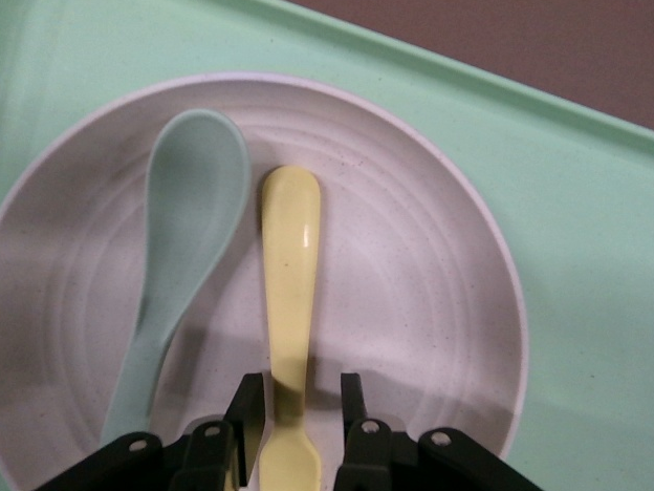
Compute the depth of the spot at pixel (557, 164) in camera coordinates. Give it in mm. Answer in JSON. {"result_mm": 159}
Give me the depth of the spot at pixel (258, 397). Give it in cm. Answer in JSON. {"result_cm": 15.1}
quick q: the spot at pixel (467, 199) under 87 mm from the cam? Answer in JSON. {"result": false}
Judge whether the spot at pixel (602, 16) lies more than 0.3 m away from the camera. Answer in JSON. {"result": false}
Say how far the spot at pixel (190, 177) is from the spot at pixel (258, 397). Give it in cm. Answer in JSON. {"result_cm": 8.6}
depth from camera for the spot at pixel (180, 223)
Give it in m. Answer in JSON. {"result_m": 0.158}
